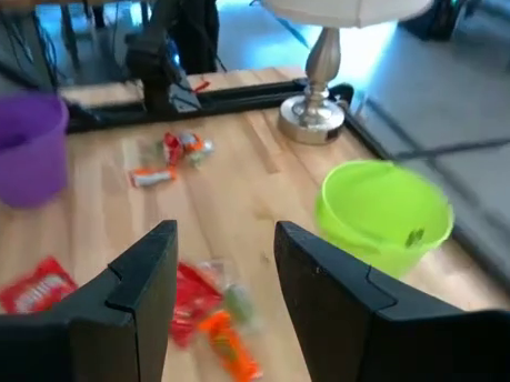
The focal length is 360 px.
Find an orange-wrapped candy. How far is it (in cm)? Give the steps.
Location: (233, 355)
Endpoints: (217, 357), (241, 342)
Apparent size = sqrt((241 - 217)^2 + (357 - 342)^2) = 28 px
Real size: about 3.1 cm
Distance from the camera = focal length * real size / apparent size = 360 * 3.1 / 28 = 39.9 cm
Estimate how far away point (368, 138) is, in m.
0.684
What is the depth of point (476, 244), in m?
0.499
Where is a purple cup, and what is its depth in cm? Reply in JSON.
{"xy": [5, 137], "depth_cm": 60.2}
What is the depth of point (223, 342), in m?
0.399
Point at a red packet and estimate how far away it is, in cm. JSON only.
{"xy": [29, 297], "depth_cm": 44.6}
